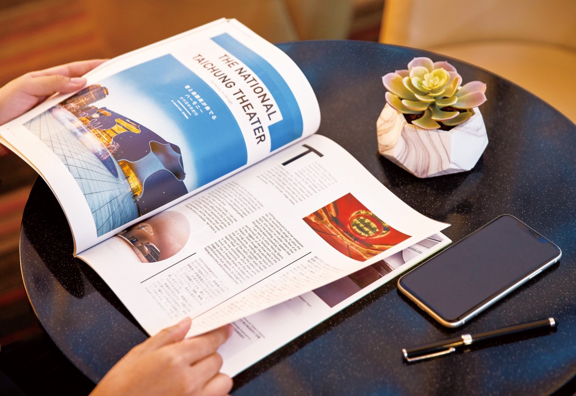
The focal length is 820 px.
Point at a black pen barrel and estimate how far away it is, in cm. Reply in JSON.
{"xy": [515, 329], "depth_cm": 70.1}
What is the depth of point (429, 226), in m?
0.778
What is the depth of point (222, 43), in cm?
90.3
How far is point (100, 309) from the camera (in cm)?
73.0
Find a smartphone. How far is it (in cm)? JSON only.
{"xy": [478, 270], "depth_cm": 73.8}
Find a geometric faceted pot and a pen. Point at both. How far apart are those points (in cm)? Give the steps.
Geometric faceted pot: at (430, 144), depth ≈ 80.8 cm
Pen: at (471, 339), depth ≈ 69.5 cm
Offset across the image ≈ 17.5 cm
Depth offset = 80.8 − 69.5 = 11.3 cm
Straight-line distance = √(offset across the image² + depth offset²) = √(17.5² + 11.3²) = 20.8 cm
